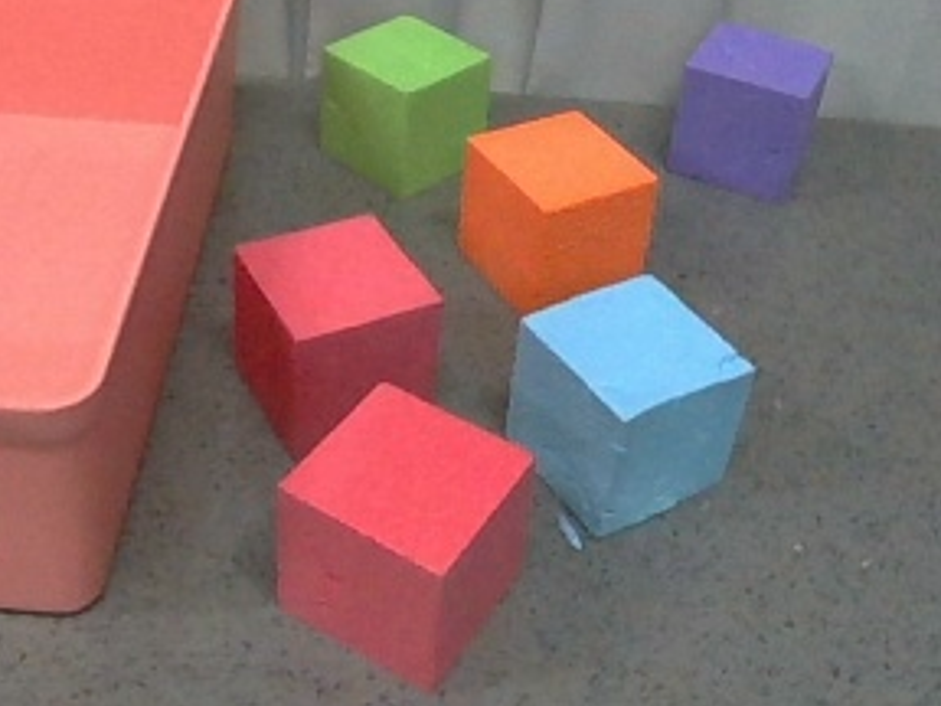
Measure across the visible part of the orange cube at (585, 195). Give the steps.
Real span ≈ 9.4 cm
Opposite edges: (459, 238), (654, 173)
Span in pixels = √((654 - 459)² + (238 - 173)²) = 206 px
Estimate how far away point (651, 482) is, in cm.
45.9
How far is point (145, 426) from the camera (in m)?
0.47
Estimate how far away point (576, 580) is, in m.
0.45
